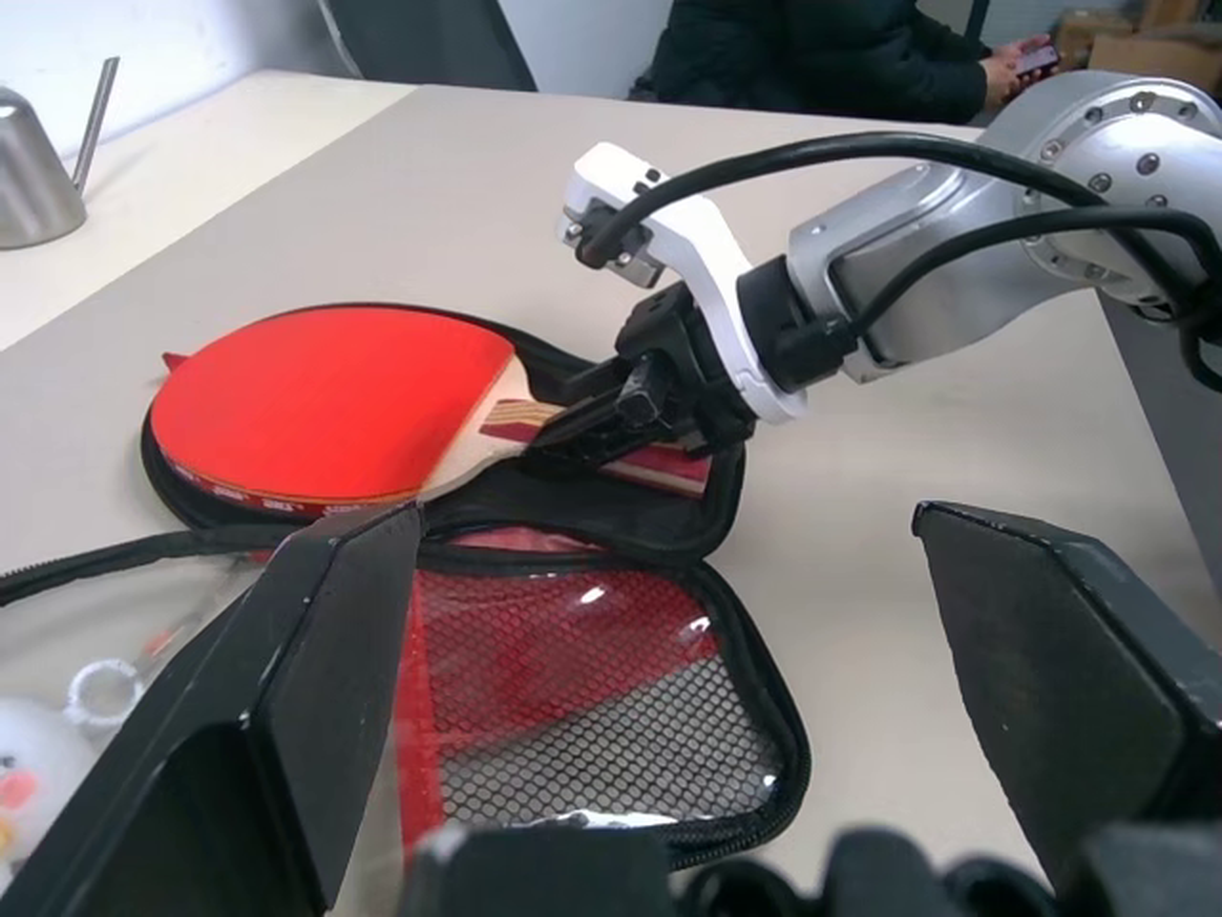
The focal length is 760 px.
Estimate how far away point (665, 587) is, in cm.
28.1
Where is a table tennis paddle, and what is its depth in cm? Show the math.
Pixel: (316, 411)
Edge pixels: (152, 435), (528, 381)
Size in the image = √((528 - 152)² + (435 - 381)²) = 380 px
Physical size ≈ 16.5 cm
Depth = focal length · physical size / size in the image = 760 · 16.5 / 380 = 33.0 cm
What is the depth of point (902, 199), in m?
0.233
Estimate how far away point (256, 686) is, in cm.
6.0
